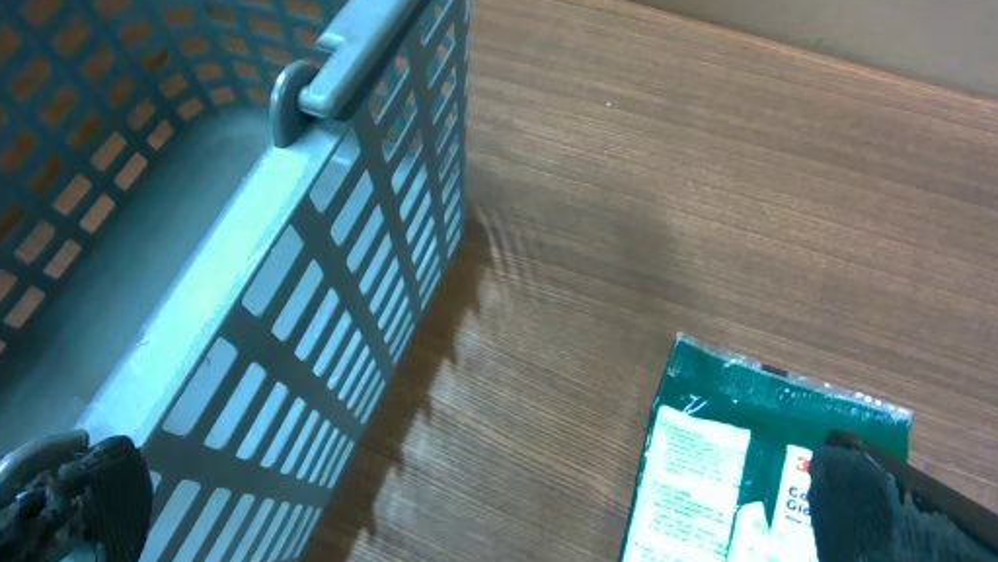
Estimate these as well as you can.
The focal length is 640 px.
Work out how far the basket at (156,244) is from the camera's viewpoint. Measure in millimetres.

419 mm.

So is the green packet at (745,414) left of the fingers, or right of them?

Right.

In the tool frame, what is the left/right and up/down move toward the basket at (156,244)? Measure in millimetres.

Left by 216 mm and down by 110 mm.

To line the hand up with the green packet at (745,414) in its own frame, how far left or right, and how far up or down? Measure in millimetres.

Right by 153 mm and down by 175 mm.

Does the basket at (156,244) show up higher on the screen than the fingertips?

Yes.

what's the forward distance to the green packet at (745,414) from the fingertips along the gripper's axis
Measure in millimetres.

215 mm.

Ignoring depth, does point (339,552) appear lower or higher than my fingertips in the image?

Lower.

